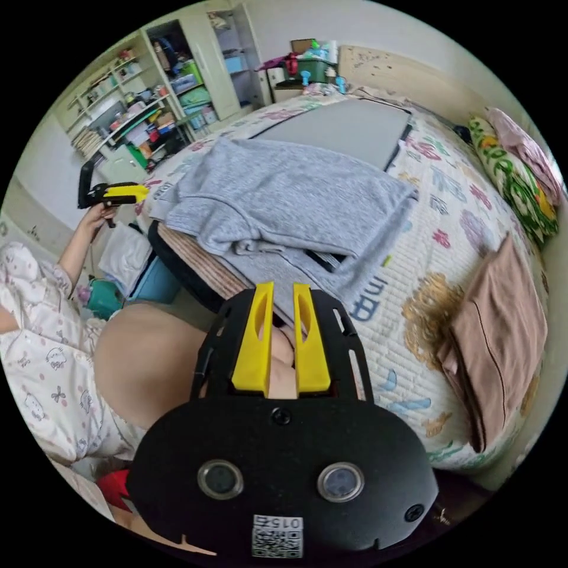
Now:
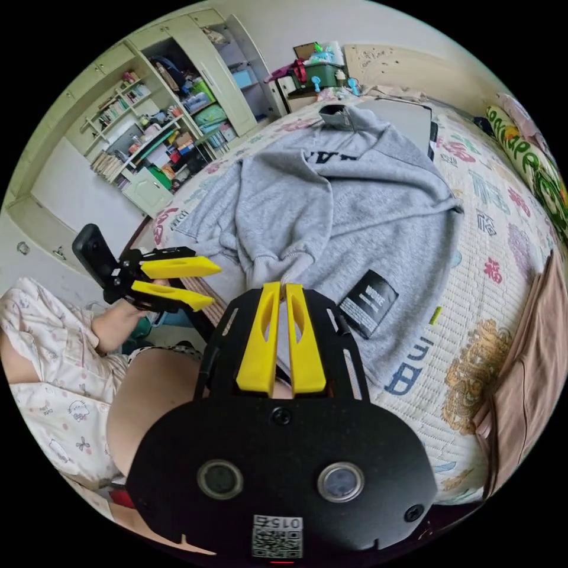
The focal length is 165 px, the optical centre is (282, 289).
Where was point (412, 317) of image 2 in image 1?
[367, 259]
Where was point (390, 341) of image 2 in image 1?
[351, 274]
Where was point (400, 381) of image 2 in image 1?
[362, 310]
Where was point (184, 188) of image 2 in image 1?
[164, 165]
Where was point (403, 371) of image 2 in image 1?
[363, 301]
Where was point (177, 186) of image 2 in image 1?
[152, 166]
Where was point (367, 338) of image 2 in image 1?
[331, 271]
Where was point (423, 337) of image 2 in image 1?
[377, 277]
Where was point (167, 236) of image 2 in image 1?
[150, 206]
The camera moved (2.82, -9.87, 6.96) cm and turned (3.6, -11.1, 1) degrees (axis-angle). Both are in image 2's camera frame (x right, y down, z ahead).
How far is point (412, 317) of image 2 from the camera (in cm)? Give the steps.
In image 1: (367, 259)
Lens distortion: too large to triangulate
Depth ~ 23.2 cm
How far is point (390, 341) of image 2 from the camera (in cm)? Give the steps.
In image 1: (351, 274)
Lens distortion: too large to triangulate
Depth ~ 22.9 cm
